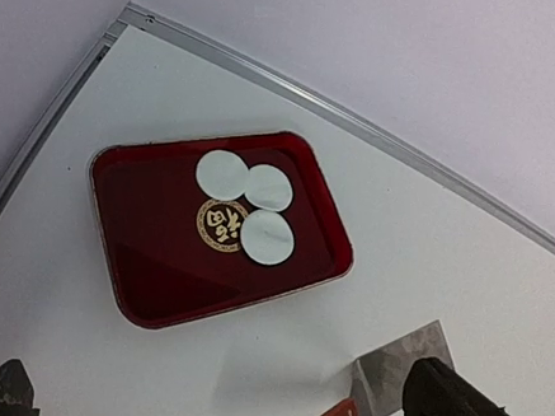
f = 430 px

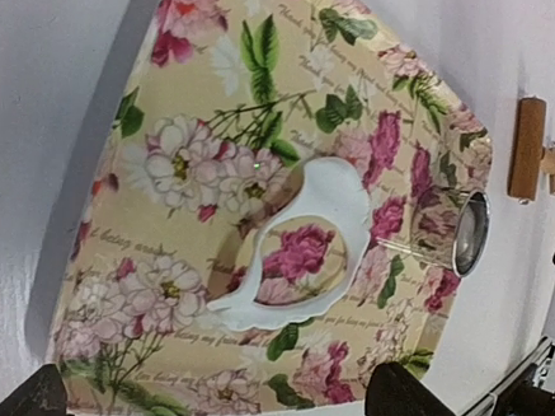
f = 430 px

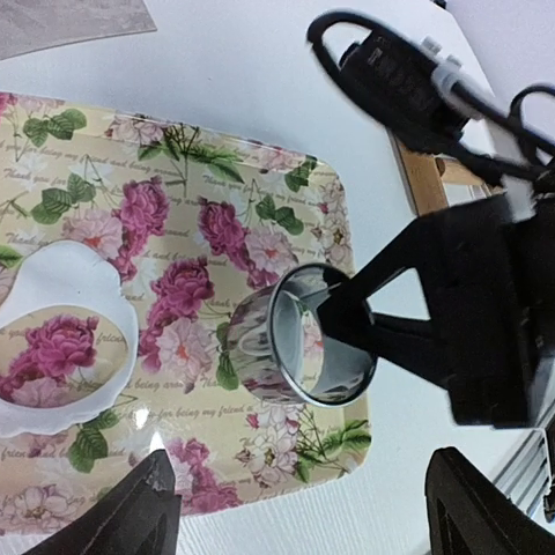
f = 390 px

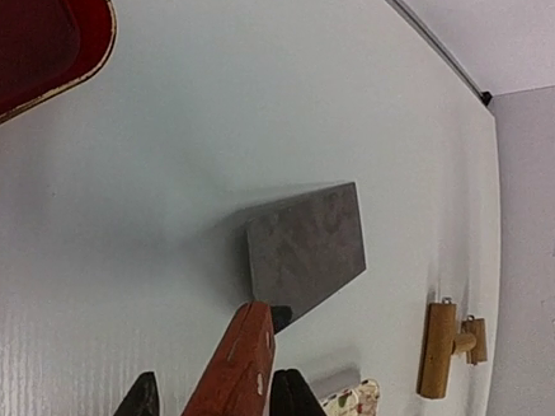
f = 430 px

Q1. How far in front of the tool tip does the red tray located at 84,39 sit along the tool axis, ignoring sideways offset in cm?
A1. 13.0

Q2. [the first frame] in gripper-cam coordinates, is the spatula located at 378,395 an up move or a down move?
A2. down

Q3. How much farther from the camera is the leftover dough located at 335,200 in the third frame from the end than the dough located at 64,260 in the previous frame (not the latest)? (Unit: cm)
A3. 5.0

